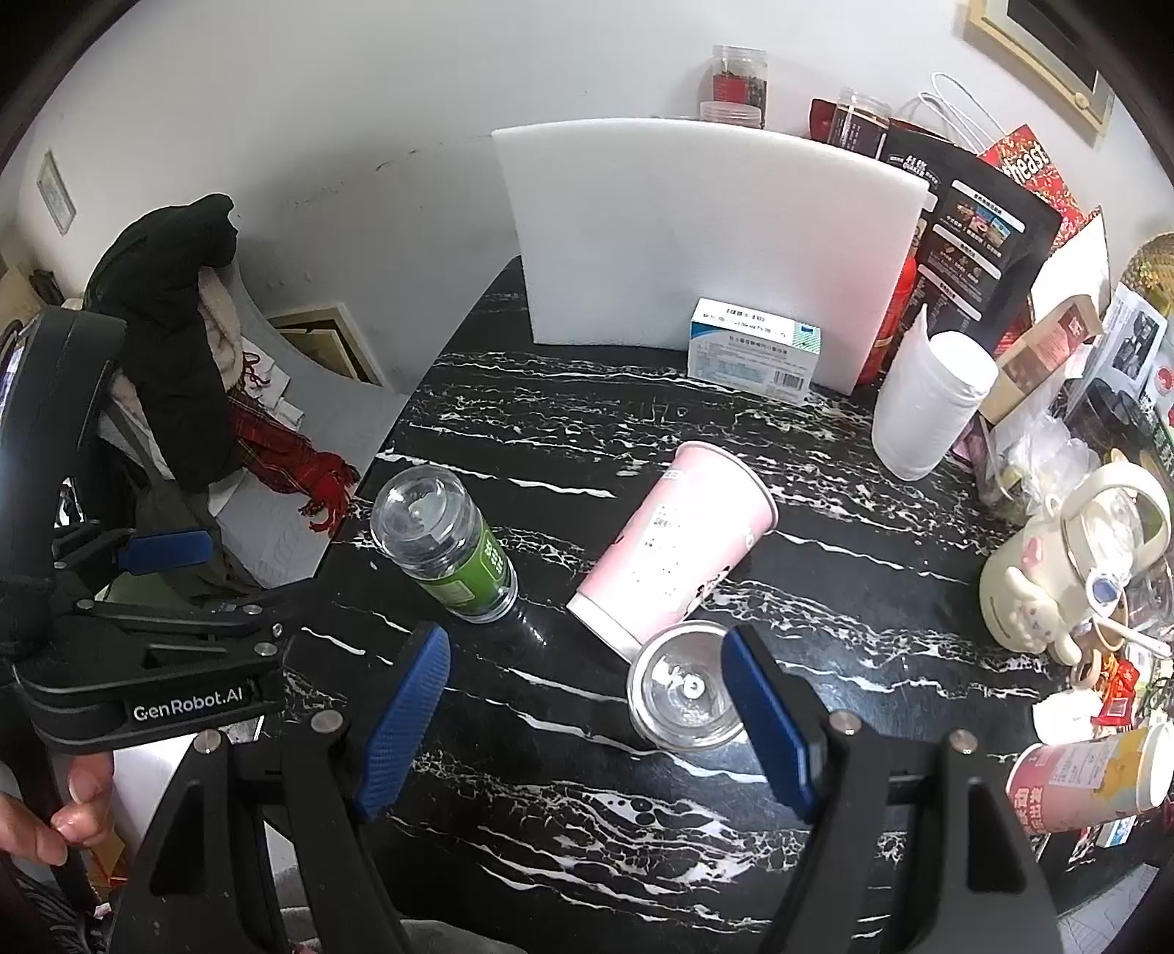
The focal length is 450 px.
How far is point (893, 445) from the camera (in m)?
0.345
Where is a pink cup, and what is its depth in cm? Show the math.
Position in the image: (706, 508)
Edges: (594, 632), (745, 466)
Span in pixels = sqrt((745 - 594)^2 + (632 - 466)^2) = 224 px
Actual span: about 14.2 cm
Distance = focal length * actual span / span in pixels = 450 * 14.2 / 224 = 28.5 cm
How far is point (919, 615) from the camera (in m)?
0.291
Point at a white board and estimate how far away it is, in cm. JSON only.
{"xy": [637, 220], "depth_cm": 34.3}
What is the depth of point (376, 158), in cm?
51.1
